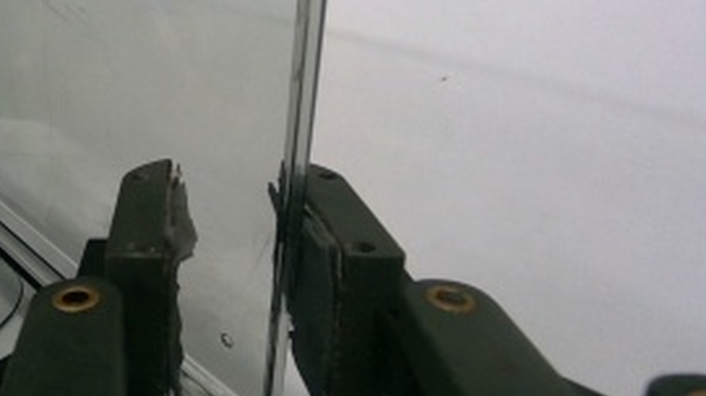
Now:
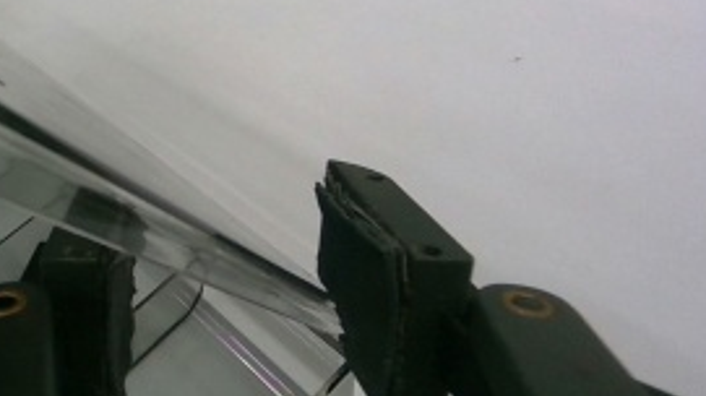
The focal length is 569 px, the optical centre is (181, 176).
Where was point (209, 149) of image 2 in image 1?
hidden
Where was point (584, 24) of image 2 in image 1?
[511, 32]
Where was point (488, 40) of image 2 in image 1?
[413, 60]
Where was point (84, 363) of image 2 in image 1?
on the gripper
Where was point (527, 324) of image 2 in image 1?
on the gripper
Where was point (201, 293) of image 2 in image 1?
hidden
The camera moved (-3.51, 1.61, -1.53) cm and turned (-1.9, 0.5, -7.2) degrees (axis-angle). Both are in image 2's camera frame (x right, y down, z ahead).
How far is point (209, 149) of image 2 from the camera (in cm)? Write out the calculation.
In image 1: hidden, so can't triangulate
Depth: about 24.1 cm
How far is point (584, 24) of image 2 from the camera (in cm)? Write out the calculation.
In image 1: (511, 32)
Lens distortion: small
With the camera's turn undone = (511, 32) rotated by (1.9, -0.5, 7.2) degrees = (524, 55)
Shift in x = 524 - 584 = -60 px
Pixels from centre = 524 - 181 = 343 px
Depth = (focal length * move right - pixels from centre * move ahead) / shift = (569 * (-3.51) - 343 * (-1.53)) / (-60) = (-1997.19 - (-524.79)) / (-60) = -1472.4 / (-60) = 24.5 cm
